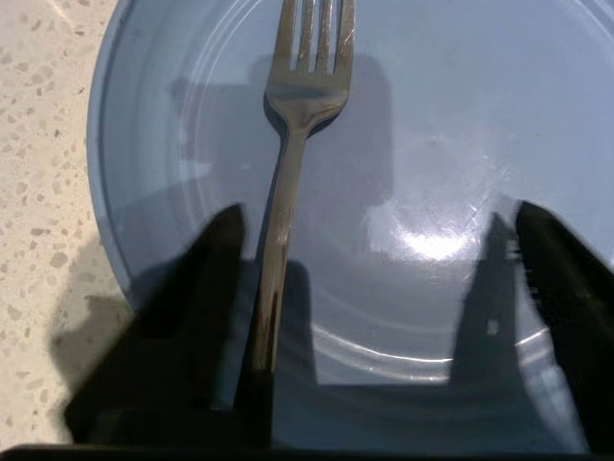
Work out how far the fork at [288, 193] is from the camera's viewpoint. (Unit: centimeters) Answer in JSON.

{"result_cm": 12.4}

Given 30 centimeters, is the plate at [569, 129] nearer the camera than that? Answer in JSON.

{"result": true}

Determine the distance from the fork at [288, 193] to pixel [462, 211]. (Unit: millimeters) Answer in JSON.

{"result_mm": 55}

